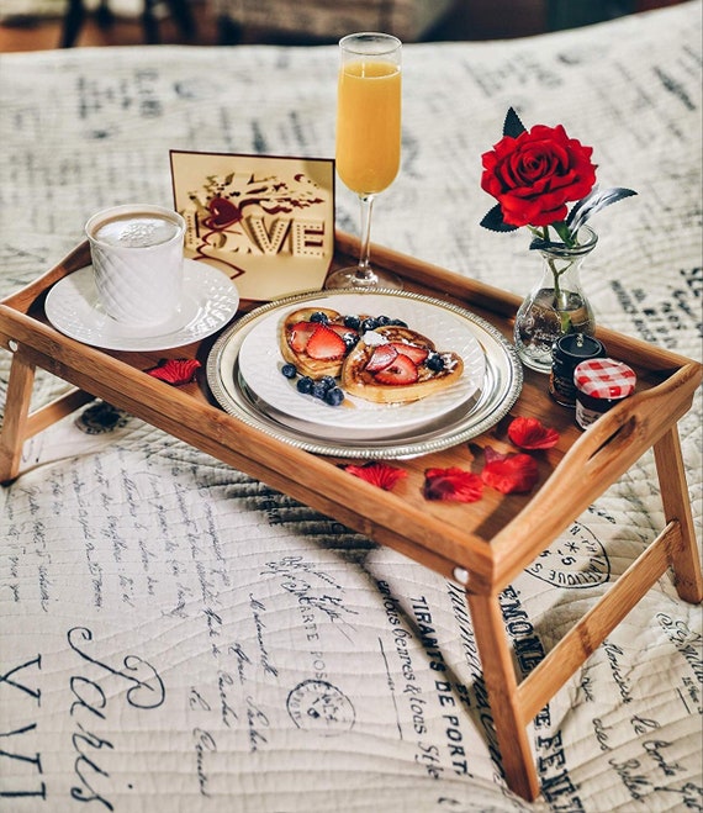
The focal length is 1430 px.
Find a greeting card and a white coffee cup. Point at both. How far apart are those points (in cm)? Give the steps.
Greeting card: at (258, 218), depth ≈ 118.5 cm
White coffee cup: at (137, 262), depth ≈ 106.7 cm
Offset in the image plane ≈ 9.5 cm
Depth offset = 118.5 - 106.7 = 11.8 cm
Total distance = √(offset in the image plane² + depth offset²) = √(9.5² + 11.8²) = 15.1 cm
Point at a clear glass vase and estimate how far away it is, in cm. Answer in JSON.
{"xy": [555, 302], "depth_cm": 106.0}
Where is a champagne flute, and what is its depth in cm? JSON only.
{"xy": [368, 138], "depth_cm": 115.9}
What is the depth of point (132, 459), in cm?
120.6
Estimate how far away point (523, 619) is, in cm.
108.2
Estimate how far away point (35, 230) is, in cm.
146.6
